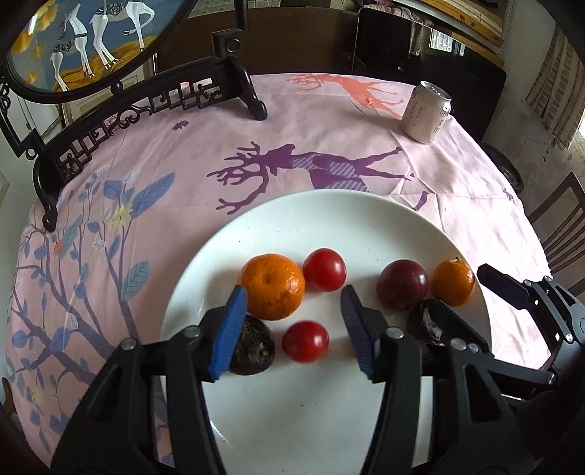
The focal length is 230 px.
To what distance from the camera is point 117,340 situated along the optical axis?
13.7 cm

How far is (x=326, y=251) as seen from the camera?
0.507ft

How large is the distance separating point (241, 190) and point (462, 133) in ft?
1.43

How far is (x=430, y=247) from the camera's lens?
17.3cm

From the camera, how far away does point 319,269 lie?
0.15m

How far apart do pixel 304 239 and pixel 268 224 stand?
32mm

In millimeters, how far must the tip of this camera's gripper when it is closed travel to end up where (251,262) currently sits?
32

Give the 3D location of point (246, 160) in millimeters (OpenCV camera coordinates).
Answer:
(-53, -81, 243)

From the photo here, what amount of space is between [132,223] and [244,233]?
0.14m

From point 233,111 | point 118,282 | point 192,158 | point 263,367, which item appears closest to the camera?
point 263,367

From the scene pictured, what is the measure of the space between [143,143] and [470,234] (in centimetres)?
46.0

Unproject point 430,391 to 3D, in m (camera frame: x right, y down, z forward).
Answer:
(0.114, 0.133, 0.124)

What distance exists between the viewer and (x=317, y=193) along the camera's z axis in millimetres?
181

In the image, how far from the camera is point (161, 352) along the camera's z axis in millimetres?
67

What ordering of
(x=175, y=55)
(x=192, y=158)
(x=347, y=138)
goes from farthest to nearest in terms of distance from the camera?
(x=175, y=55), (x=347, y=138), (x=192, y=158)

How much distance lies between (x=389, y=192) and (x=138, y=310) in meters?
0.28

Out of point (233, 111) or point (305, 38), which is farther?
point (305, 38)

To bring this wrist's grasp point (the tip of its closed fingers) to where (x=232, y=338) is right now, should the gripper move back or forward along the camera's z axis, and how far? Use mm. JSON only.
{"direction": "back", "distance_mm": 43}

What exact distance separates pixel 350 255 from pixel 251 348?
108 mm

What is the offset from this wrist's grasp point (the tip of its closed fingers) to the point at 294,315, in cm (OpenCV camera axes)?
(0.1, 2.7, 2.7)

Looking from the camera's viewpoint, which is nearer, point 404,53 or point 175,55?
point 175,55

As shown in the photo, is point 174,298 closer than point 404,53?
Yes

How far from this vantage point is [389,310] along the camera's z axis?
0.529 ft

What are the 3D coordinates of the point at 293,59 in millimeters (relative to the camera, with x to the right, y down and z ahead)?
(5, -725, 744)

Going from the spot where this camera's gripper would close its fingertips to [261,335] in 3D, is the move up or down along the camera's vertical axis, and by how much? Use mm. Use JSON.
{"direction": "down", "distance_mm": 31}

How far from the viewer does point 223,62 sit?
9.96 inches

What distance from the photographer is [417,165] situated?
0.26m
